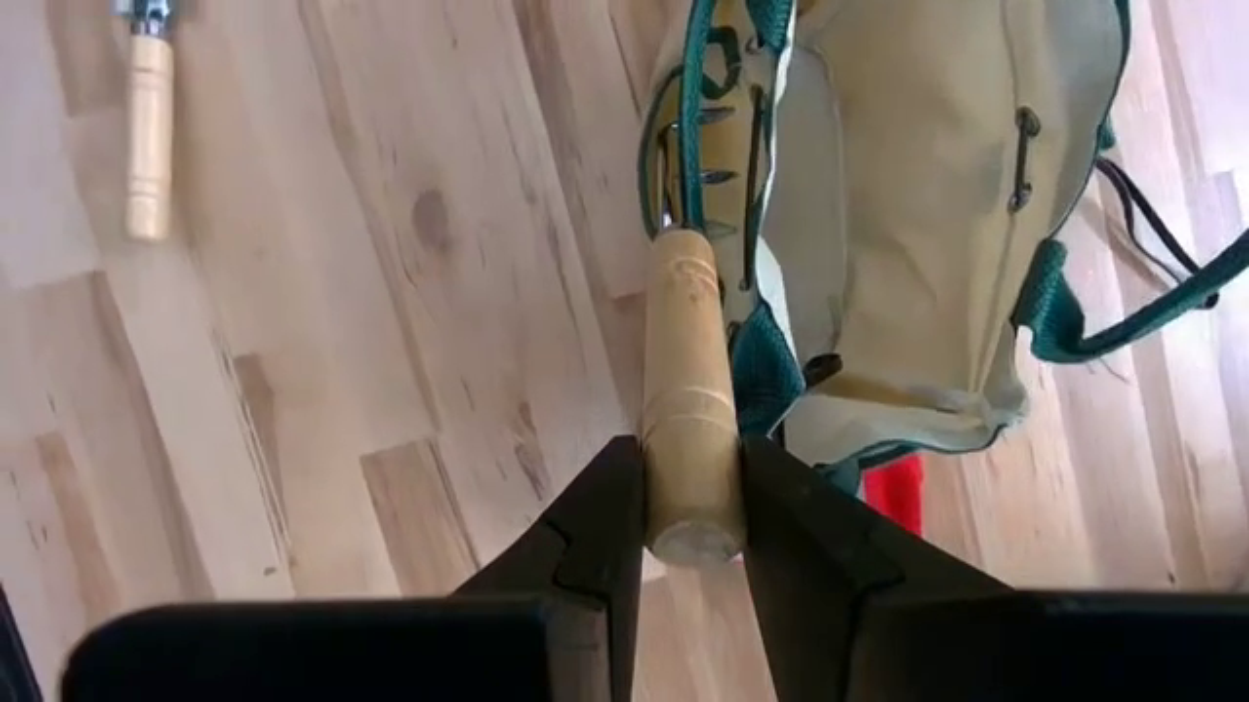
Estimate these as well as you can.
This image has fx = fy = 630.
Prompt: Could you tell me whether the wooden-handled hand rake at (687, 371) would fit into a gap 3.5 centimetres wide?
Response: yes

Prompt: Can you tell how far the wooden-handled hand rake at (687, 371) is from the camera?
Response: ~0.112 metres

